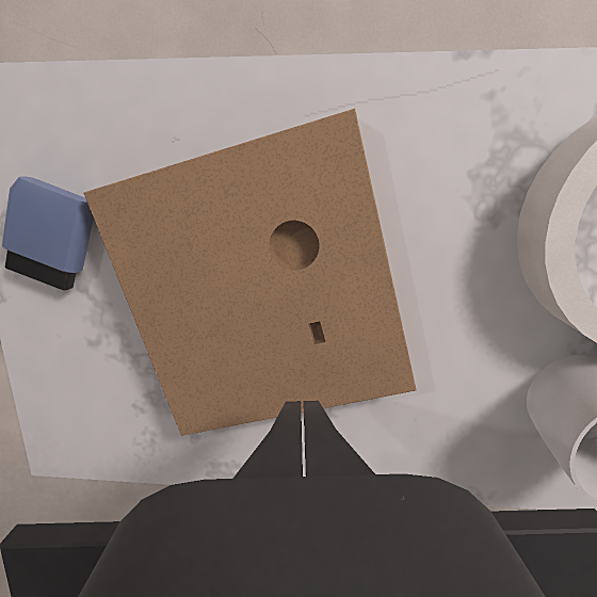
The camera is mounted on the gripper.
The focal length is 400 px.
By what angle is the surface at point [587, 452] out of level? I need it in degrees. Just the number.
84
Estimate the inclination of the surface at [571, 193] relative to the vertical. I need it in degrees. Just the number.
90
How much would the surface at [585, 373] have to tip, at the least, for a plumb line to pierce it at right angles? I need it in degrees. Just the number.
86
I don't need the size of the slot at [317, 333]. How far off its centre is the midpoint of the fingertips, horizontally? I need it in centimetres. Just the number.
2
